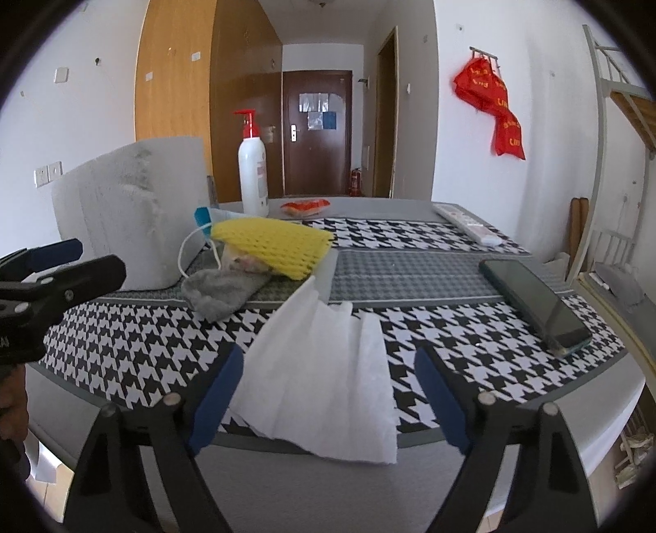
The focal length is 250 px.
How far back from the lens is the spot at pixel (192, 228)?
11.2 inches

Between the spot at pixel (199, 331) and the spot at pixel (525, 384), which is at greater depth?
the spot at pixel (199, 331)

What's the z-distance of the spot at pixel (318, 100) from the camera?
119.4 inches

